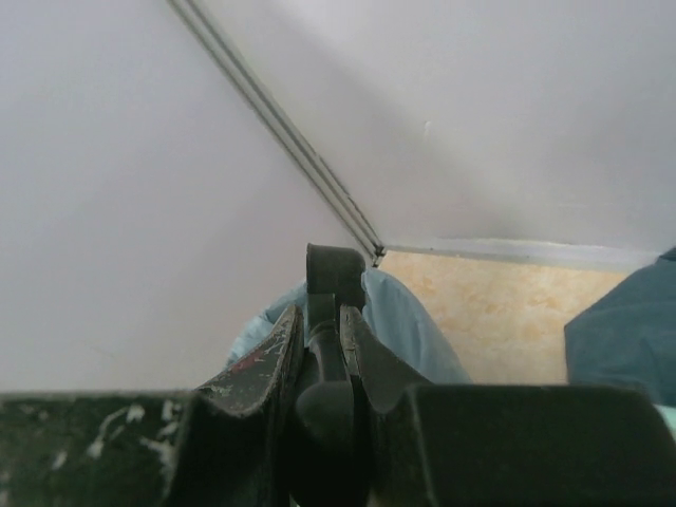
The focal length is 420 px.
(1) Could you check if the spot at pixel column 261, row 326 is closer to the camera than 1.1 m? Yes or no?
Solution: yes
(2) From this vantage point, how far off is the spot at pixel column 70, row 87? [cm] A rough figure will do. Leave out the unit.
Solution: 52
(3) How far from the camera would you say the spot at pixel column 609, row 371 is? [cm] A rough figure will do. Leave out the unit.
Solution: 46
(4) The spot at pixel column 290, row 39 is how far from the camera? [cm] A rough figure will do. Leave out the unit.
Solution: 58
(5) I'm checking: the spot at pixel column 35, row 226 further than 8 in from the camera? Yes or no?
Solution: yes
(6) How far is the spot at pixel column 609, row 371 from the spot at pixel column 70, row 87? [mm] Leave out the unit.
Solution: 731
